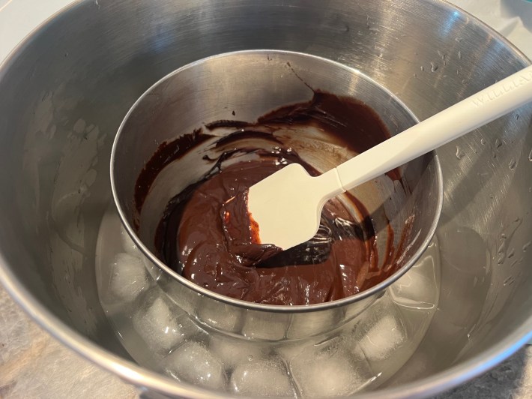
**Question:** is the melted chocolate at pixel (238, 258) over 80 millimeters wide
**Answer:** yes

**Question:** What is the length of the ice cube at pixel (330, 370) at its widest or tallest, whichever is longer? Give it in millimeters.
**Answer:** 47 millimeters

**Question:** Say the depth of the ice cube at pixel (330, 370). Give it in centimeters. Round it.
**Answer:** 35 centimeters

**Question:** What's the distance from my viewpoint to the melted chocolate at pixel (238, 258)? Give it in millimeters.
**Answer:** 374 millimeters

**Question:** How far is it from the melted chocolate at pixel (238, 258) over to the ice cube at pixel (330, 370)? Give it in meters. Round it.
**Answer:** 0.09 meters

